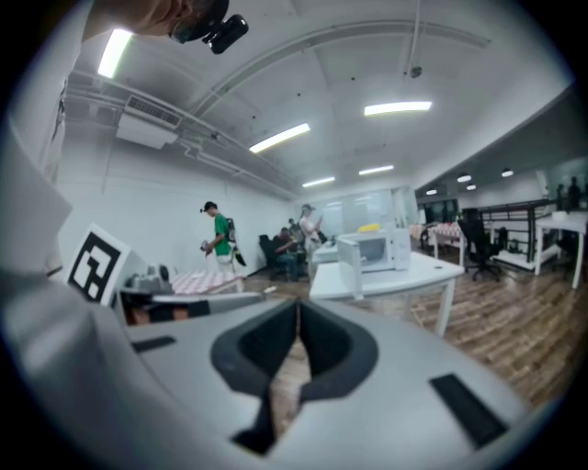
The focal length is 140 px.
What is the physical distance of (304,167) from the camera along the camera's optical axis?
545.2cm

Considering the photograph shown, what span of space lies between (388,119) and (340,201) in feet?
11.79

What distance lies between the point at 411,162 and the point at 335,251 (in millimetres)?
4995

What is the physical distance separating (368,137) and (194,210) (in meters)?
5.25

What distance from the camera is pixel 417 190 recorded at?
3993mm

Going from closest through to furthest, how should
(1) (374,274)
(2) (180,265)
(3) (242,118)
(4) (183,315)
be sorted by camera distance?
(4) (183,315) < (1) (374,274) < (2) (180,265) < (3) (242,118)

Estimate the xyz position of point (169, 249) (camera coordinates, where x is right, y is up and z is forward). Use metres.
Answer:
(-2.336, -0.323, 1.998)

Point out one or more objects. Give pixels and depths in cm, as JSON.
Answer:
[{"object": "microwave", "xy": [375, 247], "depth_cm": 99.5}]

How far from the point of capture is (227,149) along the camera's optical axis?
115.36 inches

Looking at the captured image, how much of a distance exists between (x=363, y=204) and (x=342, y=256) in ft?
17.87

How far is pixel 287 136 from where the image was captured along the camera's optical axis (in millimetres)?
2178

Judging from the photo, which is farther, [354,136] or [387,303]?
[354,136]

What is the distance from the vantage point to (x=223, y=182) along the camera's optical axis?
3292 millimetres

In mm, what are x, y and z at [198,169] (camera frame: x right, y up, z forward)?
(-2268, 1443, 2651)

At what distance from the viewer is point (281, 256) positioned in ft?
10.23

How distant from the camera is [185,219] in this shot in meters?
2.34

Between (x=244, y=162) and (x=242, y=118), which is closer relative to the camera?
(x=242, y=118)

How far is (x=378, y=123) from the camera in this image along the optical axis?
9.514 feet
